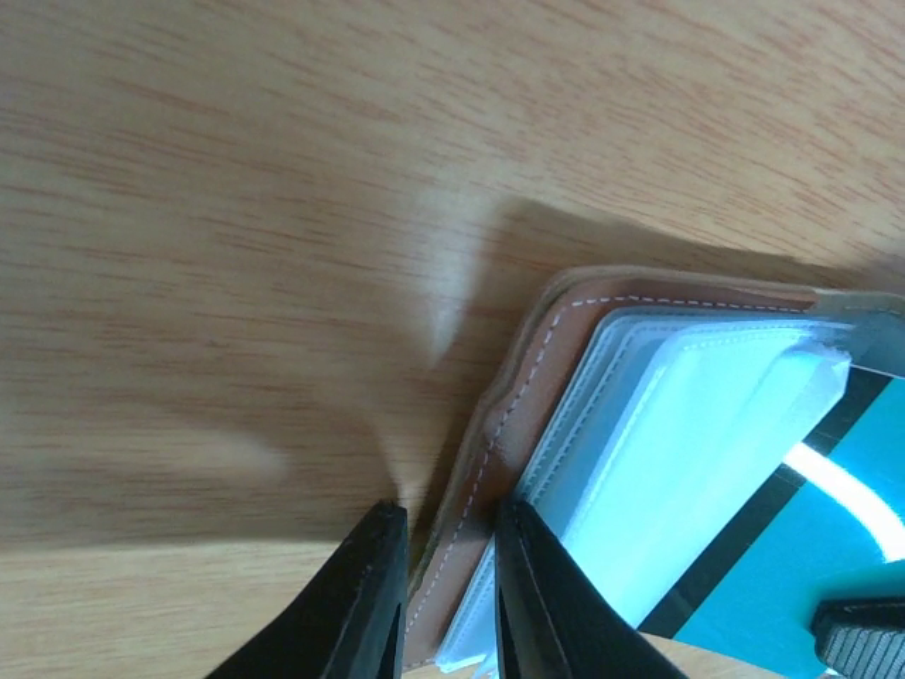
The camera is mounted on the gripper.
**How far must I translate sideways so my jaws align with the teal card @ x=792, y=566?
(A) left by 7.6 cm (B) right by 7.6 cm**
(B) right by 7.6 cm

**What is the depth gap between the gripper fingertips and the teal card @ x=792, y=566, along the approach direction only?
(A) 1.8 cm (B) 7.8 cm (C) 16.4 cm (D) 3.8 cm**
(A) 1.8 cm

